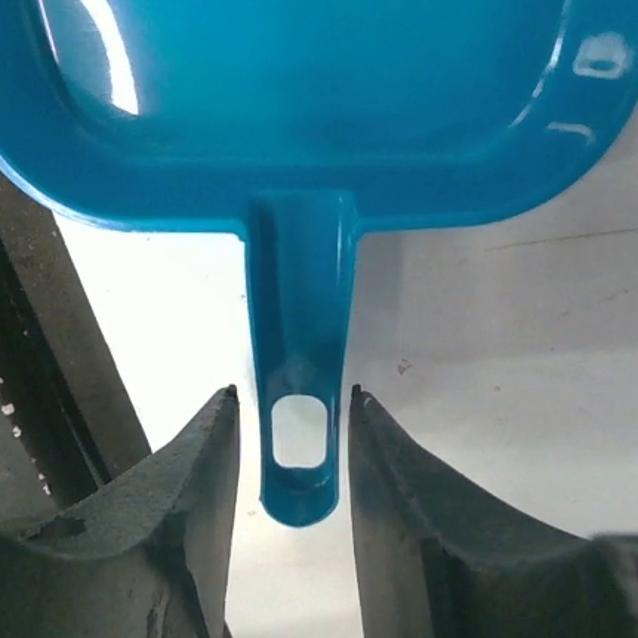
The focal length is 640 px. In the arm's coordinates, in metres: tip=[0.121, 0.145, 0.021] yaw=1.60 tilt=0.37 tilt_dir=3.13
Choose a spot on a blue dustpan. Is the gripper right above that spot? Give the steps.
Blue dustpan: pixel (292, 110)
Spot straight below the gripper: (292, 398)
Gap right in the picture: about 0.000 m
Gap up in the picture: about 0.063 m
Picture right, in the arm's axes = (cos(yaw), sin(yaw)) = (cos(1.60), sin(1.60)) = (-0.029, 1.000)
Picture up, in the arm's axes = (-sin(yaw), cos(yaw)) = (-1.000, -0.029)
Move = gap right * picture right + gap up * picture up = 0.000 * (-0.029, 1.000) + 0.063 * (-1.000, -0.029) = (-0.063, -0.002) m
Goal = tip + move = (0.121, 0.145) + (-0.063, -0.002) = (0.058, 0.143) m
Length of the move = sqrt((-0.063)^2 + (-0.002)^2) = 0.063 m
Lined up (within 0.02 m)? 0.063 >= 0.02, so no
